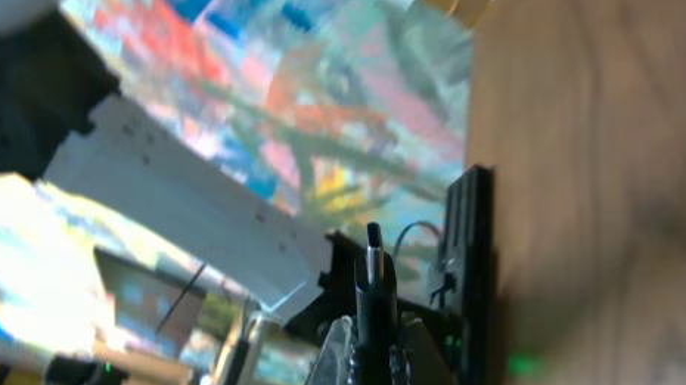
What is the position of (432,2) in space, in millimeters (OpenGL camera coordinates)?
(150, 315, -778)

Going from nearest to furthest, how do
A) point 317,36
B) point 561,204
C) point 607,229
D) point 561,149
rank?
point 607,229 → point 561,204 → point 561,149 → point 317,36

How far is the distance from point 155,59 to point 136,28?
7.7 cm

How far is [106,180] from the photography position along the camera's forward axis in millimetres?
295

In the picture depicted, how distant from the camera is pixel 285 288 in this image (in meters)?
0.346

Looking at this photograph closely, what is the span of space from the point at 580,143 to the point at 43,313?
3.624 metres

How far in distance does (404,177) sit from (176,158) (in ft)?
2.992

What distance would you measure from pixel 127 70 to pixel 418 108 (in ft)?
2.190

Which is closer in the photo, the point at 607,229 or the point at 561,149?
the point at 607,229

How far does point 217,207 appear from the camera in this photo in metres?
0.324

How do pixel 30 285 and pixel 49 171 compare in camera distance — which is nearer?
pixel 49 171

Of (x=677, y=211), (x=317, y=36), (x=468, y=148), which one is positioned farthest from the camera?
(x=317, y=36)

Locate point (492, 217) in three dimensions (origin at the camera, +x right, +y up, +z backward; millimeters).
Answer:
(153, -25, -484)

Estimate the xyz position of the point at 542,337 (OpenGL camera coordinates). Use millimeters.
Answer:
(148, -107, -350)

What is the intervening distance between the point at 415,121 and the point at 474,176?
521 mm

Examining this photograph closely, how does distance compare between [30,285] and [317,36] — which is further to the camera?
[30,285]

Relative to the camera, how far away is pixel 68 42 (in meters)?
0.288

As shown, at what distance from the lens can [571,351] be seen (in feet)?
1.045

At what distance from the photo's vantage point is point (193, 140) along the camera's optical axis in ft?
4.146

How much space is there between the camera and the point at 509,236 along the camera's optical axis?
0.442m

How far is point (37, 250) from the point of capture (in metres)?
2.345

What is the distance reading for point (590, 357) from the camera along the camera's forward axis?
303 millimetres

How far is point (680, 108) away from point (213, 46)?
875mm
